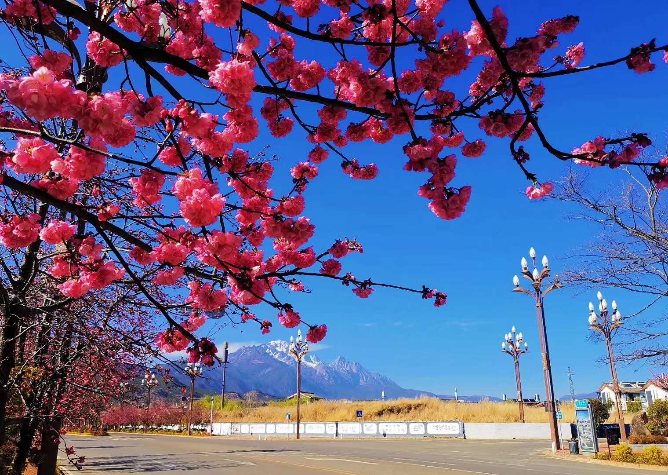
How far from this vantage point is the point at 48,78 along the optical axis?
2.33 metres

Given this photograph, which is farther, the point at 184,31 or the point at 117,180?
the point at 117,180

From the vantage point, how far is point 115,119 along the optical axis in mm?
2434

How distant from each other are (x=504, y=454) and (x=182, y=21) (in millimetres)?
20408

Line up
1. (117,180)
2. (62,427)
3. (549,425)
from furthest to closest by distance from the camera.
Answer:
(549,425) → (62,427) → (117,180)

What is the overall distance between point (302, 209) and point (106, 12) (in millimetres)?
2317

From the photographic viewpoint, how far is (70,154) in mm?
3133

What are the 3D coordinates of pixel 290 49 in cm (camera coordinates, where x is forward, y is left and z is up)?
(434, 41, 175)

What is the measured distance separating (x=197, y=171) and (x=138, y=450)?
2636cm

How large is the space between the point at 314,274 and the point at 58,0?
102 inches

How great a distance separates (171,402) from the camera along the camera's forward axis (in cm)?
7800

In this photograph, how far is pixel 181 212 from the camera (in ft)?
9.29

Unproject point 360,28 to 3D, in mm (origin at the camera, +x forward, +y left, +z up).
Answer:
(3461, -198, 1550)

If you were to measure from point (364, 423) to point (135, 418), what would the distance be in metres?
34.6

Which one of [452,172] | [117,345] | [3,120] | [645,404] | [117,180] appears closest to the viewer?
[452,172]

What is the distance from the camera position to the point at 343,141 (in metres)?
4.45

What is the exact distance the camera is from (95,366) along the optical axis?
875cm

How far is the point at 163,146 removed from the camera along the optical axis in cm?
278

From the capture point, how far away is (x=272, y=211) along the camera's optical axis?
4.48 meters

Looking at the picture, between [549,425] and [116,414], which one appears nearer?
[549,425]

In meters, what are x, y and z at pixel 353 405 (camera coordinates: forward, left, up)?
(48.47, -1.99, -17.49)

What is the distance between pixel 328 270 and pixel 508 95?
2431 millimetres
